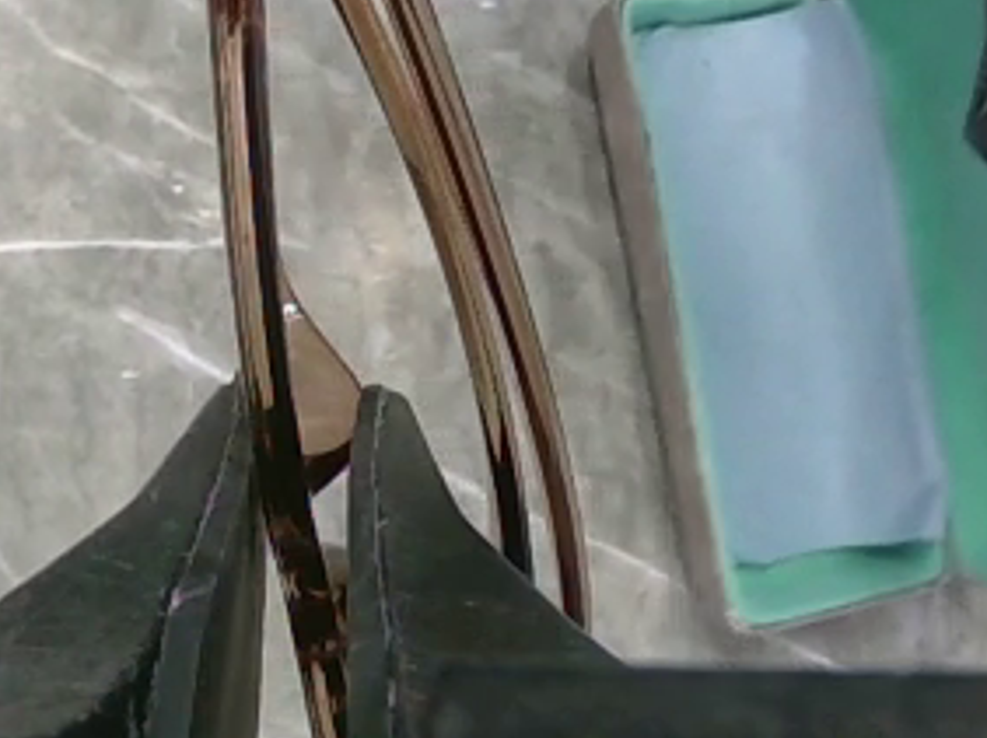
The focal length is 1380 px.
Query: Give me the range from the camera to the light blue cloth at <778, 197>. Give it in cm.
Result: About 35.2 centimetres.
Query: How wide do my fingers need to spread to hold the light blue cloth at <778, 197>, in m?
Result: About 0.057 metres.
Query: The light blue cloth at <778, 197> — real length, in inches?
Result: About 5.3 inches.
